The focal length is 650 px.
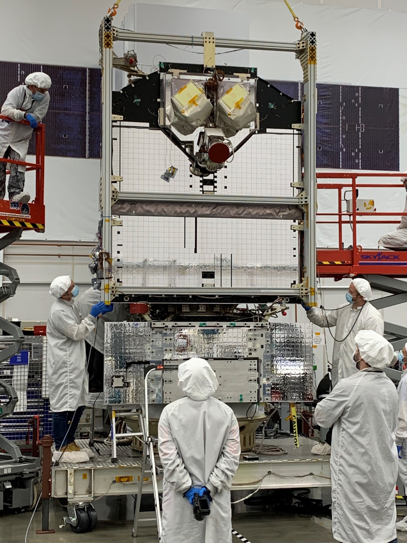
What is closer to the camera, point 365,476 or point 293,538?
point 365,476

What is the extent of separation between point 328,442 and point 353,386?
1802 millimetres

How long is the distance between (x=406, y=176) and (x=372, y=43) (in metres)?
5.66

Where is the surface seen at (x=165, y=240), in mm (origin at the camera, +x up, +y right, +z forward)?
(317, -386, 6523)

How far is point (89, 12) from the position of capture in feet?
38.7

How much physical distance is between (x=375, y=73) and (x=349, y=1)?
5.24ft

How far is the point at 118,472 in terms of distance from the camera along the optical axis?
19.8 feet

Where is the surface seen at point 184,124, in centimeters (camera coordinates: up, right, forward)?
(147, -19, 650)

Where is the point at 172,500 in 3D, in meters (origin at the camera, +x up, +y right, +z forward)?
(-1.48, -0.20, 4.20)

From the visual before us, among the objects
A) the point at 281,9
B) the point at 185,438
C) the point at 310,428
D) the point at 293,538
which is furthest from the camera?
the point at 281,9

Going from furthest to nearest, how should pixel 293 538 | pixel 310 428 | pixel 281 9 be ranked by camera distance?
pixel 281 9
pixel 310 428
pixel 293 538

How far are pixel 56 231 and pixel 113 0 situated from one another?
4.47 meters

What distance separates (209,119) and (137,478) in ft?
11.9

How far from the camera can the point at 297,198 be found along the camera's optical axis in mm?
6742

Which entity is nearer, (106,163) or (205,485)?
(205,485)

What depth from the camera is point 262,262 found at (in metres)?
6.68

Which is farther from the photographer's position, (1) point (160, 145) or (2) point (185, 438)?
(1) point (160, 145)

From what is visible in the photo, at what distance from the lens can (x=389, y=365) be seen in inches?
199

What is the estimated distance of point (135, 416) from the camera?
6.83 metres

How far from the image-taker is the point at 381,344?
4691mm

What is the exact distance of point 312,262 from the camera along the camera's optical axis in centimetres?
671

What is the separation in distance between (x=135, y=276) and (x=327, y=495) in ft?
11.8

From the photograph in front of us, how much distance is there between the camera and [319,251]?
305 inches
